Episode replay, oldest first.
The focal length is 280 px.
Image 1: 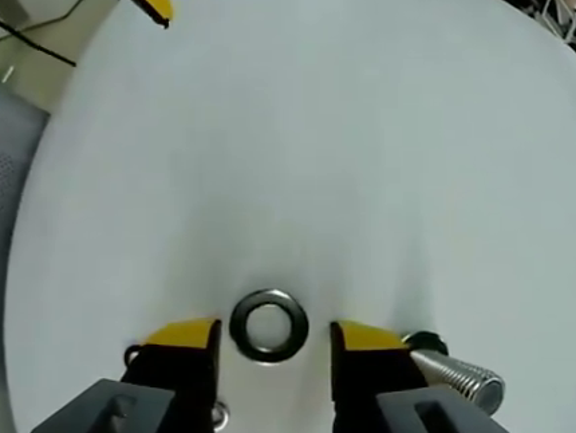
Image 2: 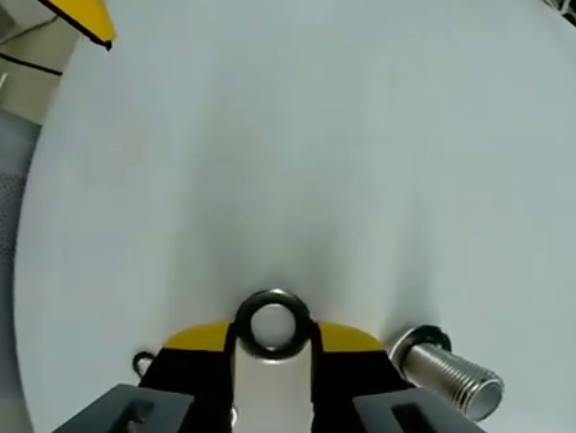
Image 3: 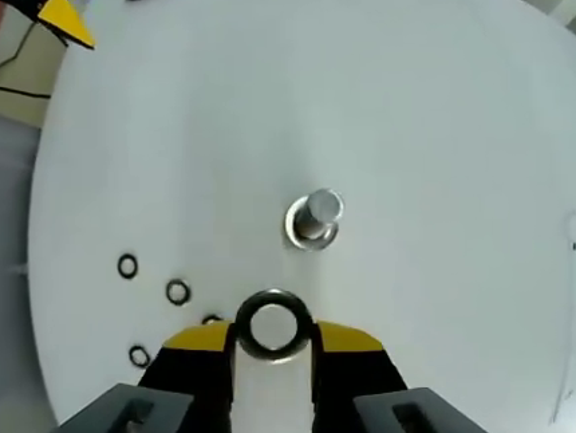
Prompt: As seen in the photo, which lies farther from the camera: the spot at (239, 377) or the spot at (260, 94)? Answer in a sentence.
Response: Of the spot at (239, 377) and the spot at (260, 94), the more distant from the viewpoint is the spot at (260, 94).

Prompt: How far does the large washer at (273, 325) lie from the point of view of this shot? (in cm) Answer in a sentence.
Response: The large washer at (273, 325) has a depth from the camera of 18.2 cm.

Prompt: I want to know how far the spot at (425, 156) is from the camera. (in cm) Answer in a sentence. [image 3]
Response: The spot at (425, 156) is at a depth of 21.2 cm.

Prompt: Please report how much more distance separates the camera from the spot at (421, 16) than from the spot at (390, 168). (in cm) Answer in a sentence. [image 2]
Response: The extra depth of the spot at (421, 16) over the spot at (390, 168) is 2.3 cm.

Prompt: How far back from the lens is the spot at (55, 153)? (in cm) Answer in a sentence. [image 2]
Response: The depth of the spot at (55, 153) is 13.8 cm.

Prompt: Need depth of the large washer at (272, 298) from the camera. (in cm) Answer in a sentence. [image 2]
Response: The range from the camera to the large washer at (272, 298) is 12.8 cm.

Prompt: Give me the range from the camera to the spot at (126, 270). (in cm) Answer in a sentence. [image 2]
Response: From where the picture was taken, the spot at (126, 270) is about 12.8 cm away.

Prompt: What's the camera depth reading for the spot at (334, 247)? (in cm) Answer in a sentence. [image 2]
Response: The distance between the lens and the spot at (334, 247) is 13.3 cm.

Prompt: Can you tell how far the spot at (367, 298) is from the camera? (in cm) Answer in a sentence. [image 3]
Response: The z-distance from the camera to the spot at (367, 298) is 18.9 cm.

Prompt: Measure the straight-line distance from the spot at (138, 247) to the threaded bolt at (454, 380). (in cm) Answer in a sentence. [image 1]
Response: From the spot at (138, 247) to the threaded bolt at (454, 380) it is 14.9 cm.

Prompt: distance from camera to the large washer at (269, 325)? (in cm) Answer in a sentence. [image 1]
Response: The estimated depth of the large washer at (269, 325) from the camera is 12.5 cm.

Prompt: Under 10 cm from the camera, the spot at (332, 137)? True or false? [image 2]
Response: false

